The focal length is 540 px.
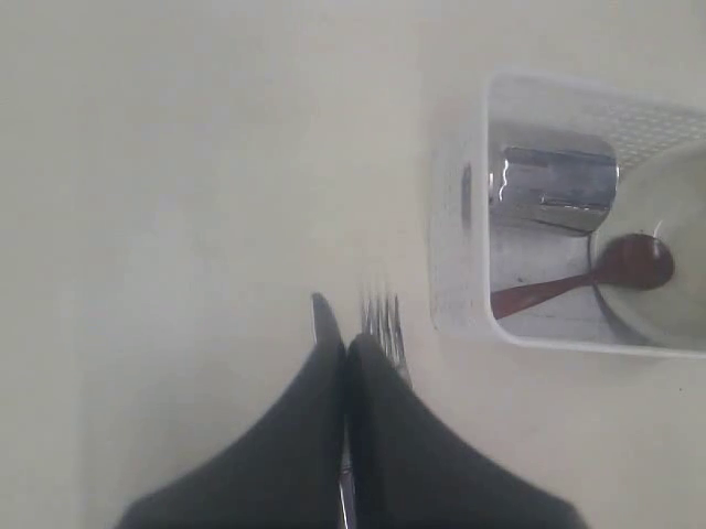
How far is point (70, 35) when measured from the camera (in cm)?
33.4

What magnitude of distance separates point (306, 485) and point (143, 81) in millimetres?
330

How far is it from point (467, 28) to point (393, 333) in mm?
238

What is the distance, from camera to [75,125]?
1.057ft

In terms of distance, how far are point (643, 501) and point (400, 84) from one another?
32.2cm

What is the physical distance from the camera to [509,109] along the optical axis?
35.8cm

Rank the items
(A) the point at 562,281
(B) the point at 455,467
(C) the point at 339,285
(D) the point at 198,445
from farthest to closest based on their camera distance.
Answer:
1. (A) the point at 562,281
2. (C) the point at 339,285
3. (D) the point at 198,445
4. (B) the point at 455,467

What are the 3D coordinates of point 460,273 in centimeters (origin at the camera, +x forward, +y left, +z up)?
(33.1, -6.7, -2.1)

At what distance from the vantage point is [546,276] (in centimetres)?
37.7

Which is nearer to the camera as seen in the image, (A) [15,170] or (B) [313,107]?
(A) [15,170]

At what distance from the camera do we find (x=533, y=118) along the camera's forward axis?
35.8 cm

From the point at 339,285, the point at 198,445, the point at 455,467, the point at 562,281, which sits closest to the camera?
the point at 455,467

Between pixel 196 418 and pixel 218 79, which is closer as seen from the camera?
pixel 196 418

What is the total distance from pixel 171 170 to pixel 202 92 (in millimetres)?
56

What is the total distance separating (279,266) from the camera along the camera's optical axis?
33.1cm

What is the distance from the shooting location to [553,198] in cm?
33.5

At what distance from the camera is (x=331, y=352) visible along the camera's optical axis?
103 millimetres

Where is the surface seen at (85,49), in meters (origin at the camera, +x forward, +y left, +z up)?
(0.335, 0.162, 0.117)

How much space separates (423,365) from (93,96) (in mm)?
259

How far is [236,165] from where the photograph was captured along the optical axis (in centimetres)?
34.0

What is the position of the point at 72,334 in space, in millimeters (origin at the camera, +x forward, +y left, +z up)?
(294, 150, -51)

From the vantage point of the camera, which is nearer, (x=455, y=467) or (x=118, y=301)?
(x=455, y=467)

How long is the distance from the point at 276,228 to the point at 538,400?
20.2 cm
